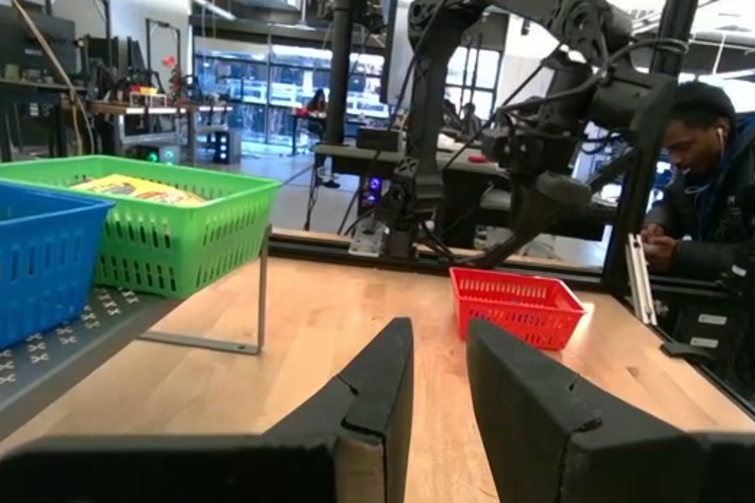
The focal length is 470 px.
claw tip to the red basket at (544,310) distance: 44.3 centimeters
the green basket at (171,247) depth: 25.0 centimeters
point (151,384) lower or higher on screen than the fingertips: Lower
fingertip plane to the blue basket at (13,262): 7.2 centimeters
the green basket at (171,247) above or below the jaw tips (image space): Above
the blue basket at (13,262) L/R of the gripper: Left
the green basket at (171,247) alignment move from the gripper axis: Left: 13.2 centimeters; down: 2.8 centimeters
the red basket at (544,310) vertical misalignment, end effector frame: Down: 18.4 centimeters
